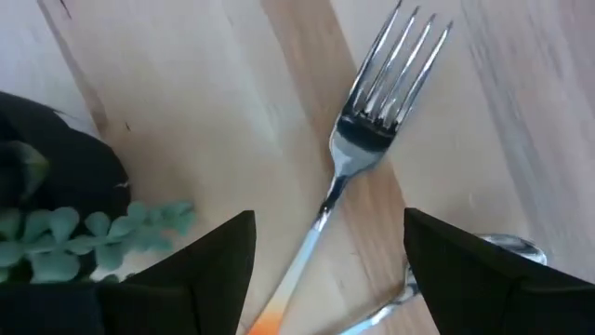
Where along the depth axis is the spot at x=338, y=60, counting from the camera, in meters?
0.128 m.
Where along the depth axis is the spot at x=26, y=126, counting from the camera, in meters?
0.101 m.
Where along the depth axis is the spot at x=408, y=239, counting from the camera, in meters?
0.100 m.
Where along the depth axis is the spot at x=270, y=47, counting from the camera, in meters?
0.132 m.
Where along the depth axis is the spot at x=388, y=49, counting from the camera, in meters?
0.124 m.
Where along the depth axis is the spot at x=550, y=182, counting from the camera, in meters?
0.121 m.
